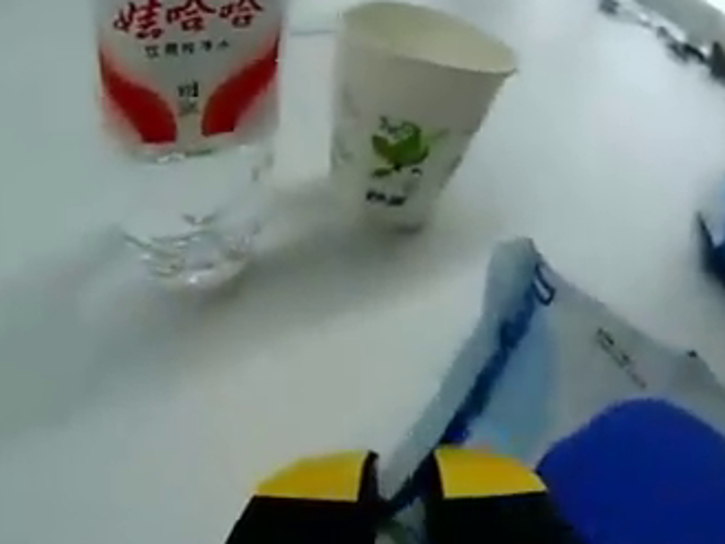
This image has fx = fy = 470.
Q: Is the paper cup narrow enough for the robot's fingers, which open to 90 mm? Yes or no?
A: Yes
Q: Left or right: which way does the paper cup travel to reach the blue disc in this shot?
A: right
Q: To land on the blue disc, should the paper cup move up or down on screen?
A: down
